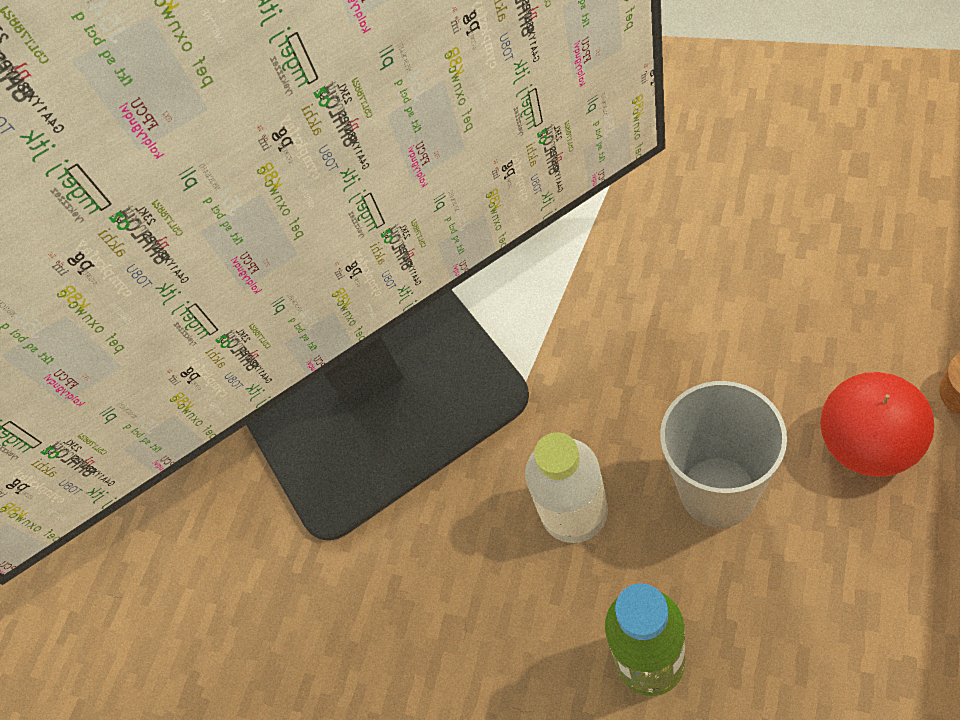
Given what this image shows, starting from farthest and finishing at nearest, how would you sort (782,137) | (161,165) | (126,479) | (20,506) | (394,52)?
1. (782,137)
2. (126,479)
3. (20,506)
4. (394,52)
5. (161,165)

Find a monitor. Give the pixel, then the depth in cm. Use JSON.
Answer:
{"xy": [282, 233], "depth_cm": 59.0}

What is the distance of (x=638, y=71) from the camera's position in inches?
26.52

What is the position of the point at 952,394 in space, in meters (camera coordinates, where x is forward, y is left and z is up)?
(0.690, -0.355, -0.026)

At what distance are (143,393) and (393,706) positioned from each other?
29.0 cm

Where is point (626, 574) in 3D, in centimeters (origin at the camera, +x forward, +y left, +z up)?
(69.2, -11.0, -16.1)

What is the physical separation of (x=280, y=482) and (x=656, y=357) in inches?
13.18

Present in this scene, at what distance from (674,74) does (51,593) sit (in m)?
0.76

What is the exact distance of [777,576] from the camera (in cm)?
67.0

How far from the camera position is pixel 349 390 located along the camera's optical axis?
2.530 feet

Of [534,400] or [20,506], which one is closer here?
[20,506]

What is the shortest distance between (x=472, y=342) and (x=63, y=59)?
437 millimetres

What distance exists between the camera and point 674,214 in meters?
0.84

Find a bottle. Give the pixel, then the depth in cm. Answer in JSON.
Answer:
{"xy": [567, 488], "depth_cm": 63.6}

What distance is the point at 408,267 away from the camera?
2.246 feet

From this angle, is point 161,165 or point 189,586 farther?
point 189,586

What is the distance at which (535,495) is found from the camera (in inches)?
25.63

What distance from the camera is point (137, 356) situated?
595 mm

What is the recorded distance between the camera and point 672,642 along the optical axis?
0.56m
